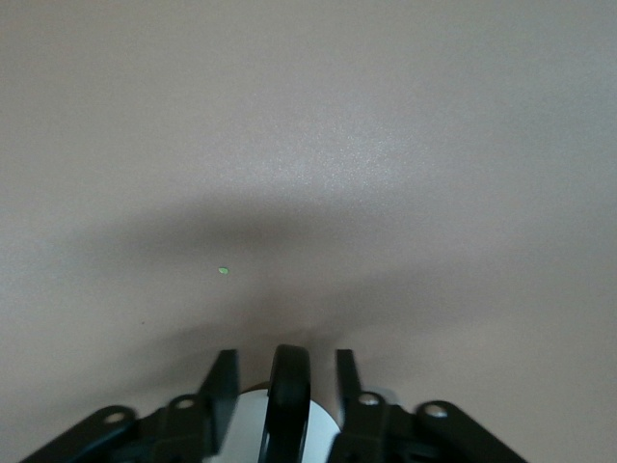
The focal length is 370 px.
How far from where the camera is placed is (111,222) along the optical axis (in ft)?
0.66

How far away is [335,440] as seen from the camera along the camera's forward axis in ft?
0.30

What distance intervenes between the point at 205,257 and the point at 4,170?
116 mm

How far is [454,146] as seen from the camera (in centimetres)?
20.4

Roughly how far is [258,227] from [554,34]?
7.56 inches

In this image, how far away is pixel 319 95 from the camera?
0.655 feet

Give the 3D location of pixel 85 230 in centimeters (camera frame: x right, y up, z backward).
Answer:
(-12.3, 0.2, -20.2)

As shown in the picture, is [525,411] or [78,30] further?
[525,411]

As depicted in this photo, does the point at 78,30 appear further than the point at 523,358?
No

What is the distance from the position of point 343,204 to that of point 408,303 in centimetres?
6.7

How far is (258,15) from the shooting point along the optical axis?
7.69 inches

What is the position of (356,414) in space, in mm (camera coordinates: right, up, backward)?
(13, -53, -109)

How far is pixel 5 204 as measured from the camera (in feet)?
0.65

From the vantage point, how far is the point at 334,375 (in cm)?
21.2

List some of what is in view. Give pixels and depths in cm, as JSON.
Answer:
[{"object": "black handle", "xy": [288, 395], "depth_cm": 15.2}]

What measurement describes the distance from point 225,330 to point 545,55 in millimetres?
232

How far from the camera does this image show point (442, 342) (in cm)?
21.2

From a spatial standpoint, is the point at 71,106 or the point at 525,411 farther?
the point at 525,411
